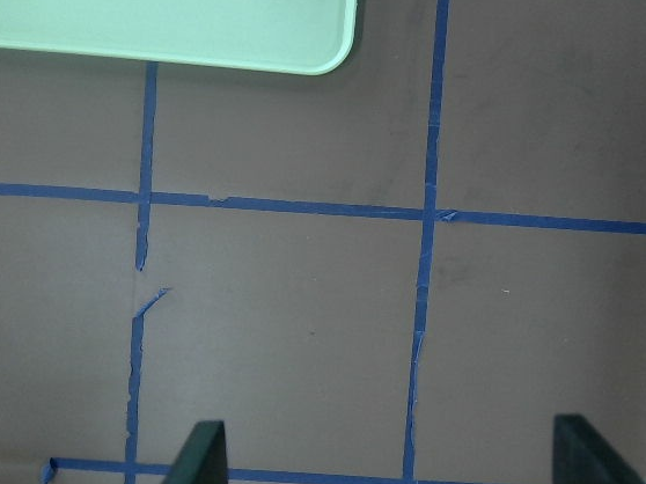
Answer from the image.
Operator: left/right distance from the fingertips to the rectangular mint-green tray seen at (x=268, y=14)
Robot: 80 millimetres to the left
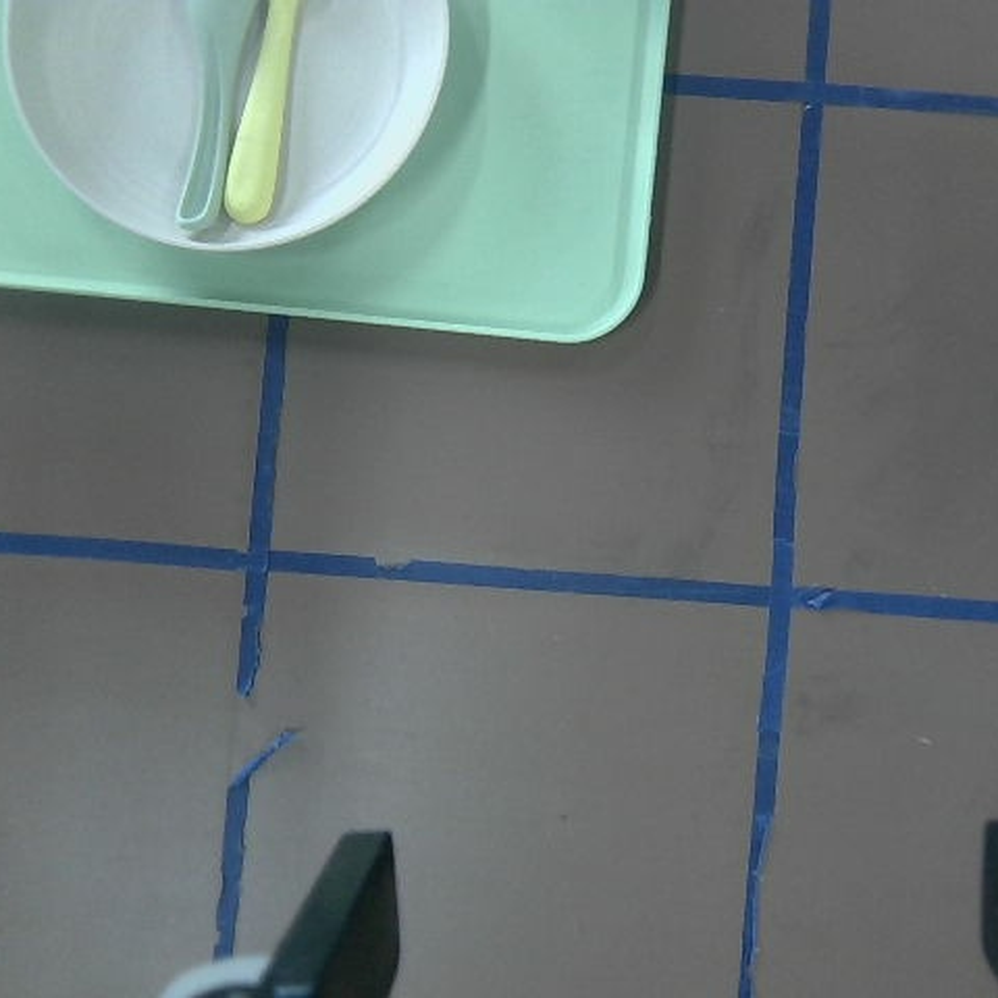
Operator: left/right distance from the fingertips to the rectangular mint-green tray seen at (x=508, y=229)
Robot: 63 millimetres to the left
